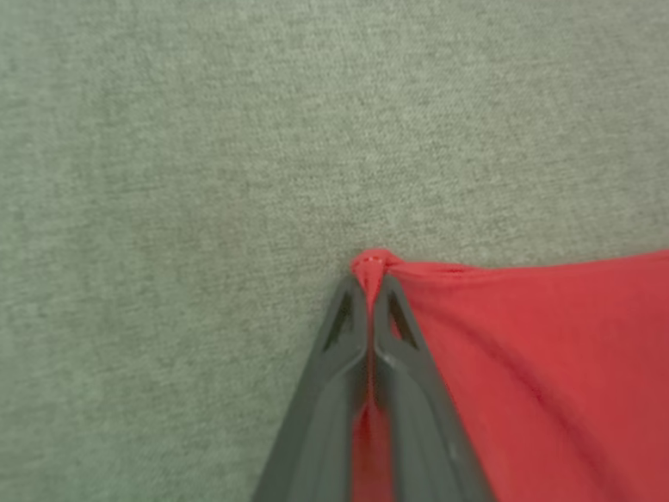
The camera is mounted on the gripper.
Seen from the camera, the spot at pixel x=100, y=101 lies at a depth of 10 centimeters.
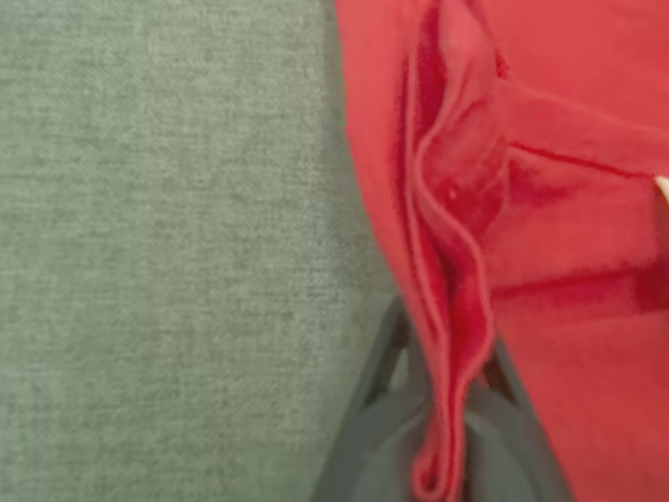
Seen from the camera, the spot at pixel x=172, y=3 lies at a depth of 14 centimeters.
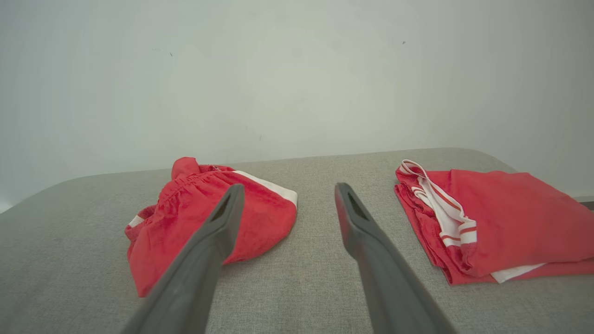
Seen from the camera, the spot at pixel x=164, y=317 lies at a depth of 5 centimeters.
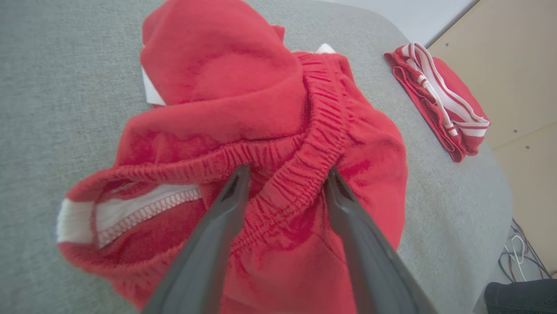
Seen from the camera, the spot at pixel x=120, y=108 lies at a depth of 12 centimeters.
